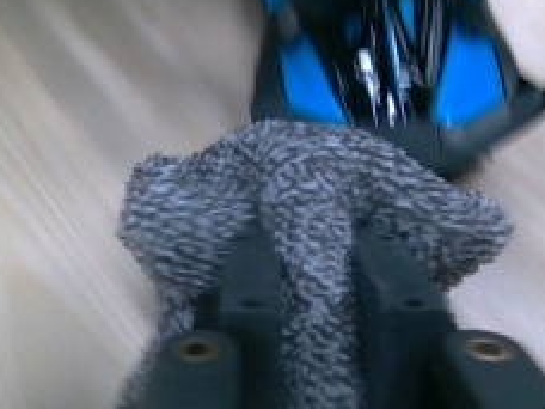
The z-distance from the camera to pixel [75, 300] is 14 centimetres.
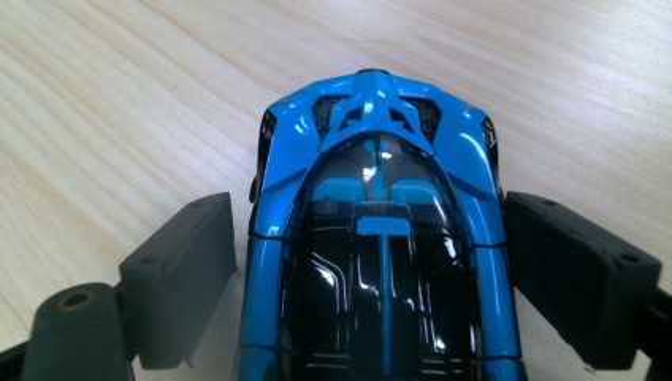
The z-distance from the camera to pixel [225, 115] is 13 centimetres.
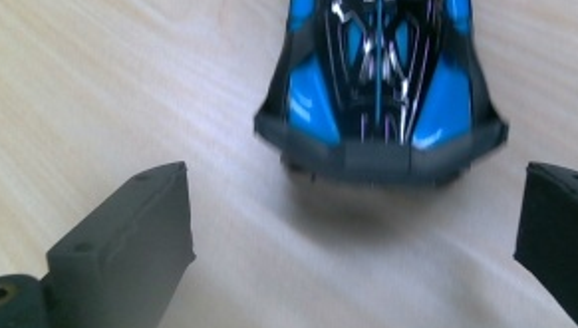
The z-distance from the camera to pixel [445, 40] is 12 centimetres.
